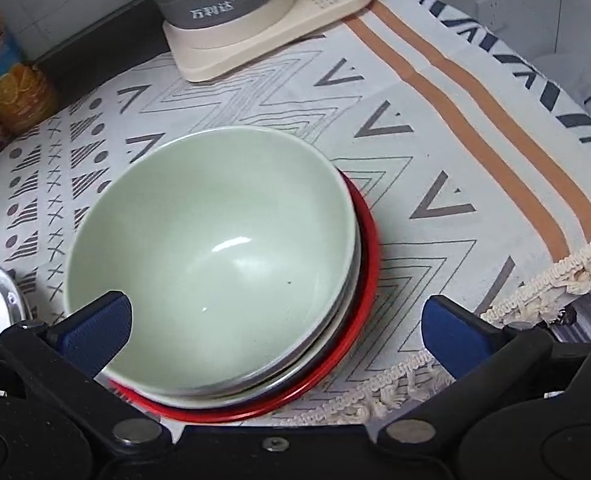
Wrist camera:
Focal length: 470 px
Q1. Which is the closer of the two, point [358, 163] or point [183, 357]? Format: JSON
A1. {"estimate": "point [183, 357]"}

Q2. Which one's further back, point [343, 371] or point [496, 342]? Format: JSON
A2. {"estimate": "point [343, 371]"}

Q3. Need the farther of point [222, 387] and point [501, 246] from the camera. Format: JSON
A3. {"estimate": "point [501, 246]"}

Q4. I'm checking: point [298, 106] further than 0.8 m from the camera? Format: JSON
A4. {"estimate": false}

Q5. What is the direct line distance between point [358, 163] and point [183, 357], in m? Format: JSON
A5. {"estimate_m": 0.186}

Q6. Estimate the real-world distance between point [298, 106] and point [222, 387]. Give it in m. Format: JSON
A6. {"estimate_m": 0.272}

